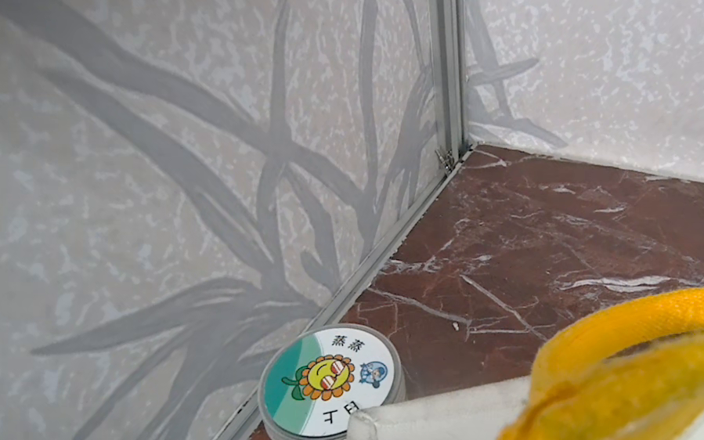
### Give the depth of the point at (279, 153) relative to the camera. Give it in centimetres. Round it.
about 47 centimetres

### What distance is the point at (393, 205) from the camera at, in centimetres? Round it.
about 64 centimetres

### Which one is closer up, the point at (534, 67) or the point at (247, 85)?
the point at (247, 85)

